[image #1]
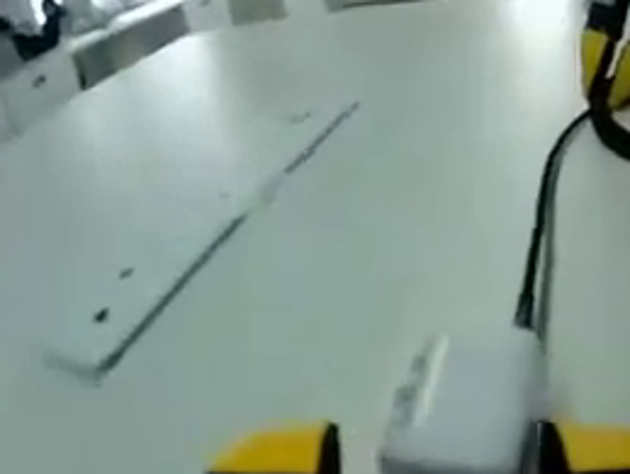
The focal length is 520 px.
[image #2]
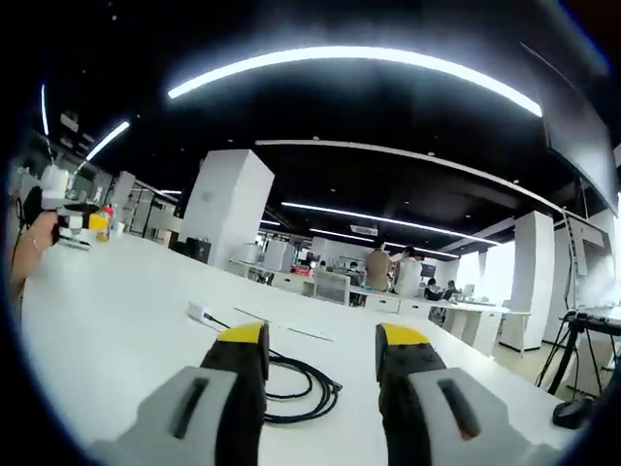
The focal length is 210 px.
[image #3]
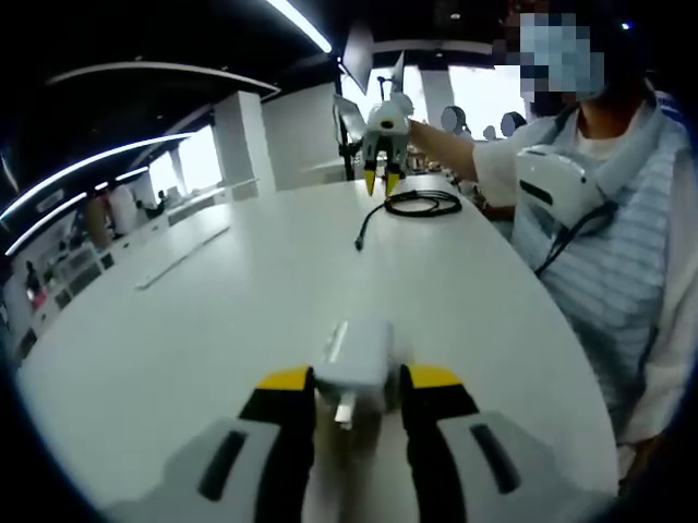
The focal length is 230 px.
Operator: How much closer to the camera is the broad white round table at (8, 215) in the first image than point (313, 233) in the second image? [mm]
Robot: 4417 mm
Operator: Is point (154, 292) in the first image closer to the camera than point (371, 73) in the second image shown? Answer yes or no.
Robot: Yes
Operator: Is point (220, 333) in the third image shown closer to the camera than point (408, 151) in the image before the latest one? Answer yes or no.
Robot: Yes
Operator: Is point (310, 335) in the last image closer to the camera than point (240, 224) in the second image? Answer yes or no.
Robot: Yes
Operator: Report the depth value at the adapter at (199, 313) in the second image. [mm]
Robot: Approx. 362 mm
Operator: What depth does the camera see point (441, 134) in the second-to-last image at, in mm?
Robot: Approx. 2198 mm
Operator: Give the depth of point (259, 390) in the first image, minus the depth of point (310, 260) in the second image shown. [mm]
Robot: -4565 mm
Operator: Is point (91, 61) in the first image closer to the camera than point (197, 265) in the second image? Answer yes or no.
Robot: No
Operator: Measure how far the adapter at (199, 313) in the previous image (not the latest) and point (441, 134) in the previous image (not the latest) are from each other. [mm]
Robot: Approx. 3075 mm
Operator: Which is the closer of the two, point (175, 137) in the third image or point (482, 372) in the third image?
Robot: Point (482, 372) in the third image
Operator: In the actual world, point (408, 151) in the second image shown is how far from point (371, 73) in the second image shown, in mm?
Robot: Approx. 1220 mm
